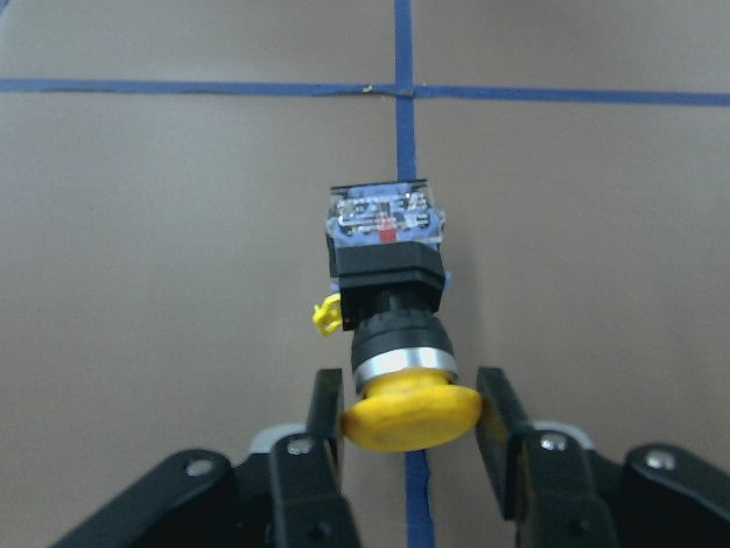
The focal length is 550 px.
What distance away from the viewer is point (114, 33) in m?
0.301

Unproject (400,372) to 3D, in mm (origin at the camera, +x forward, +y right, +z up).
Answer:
(138, 9, -25)

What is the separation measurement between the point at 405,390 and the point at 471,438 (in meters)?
0.072

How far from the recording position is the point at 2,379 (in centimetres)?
20.3

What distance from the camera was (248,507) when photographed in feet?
0.336

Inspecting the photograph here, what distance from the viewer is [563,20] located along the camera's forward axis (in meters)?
0.316

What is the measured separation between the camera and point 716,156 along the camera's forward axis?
0.265 m

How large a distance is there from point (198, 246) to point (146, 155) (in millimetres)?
60

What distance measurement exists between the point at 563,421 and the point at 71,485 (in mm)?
173

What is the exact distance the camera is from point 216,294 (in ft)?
0.729

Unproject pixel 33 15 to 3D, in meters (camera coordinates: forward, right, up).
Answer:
(0.307, -0.187, 0.146)

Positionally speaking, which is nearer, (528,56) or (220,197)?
(220,197)

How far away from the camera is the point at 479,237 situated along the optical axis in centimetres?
23.8

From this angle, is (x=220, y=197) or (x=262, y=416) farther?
(x=220, y=197)

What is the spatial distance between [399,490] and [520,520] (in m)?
0.082

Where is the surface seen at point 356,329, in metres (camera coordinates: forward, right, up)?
(0.155, -0.002, -0.016)

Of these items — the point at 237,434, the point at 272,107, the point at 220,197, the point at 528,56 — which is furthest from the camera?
the point at 528,56

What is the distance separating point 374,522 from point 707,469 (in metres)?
0.110

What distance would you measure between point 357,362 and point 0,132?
0.229 meters

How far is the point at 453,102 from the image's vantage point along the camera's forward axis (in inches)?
11.03

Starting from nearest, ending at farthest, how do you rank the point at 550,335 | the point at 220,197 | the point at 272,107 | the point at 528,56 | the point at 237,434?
the point at 237,434 → the point at 550,335 → the point at 220,197 → the point at 272,107 → the point at 528,56

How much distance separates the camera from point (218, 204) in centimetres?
24.5

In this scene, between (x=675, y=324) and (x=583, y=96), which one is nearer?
(x=675, y=324)
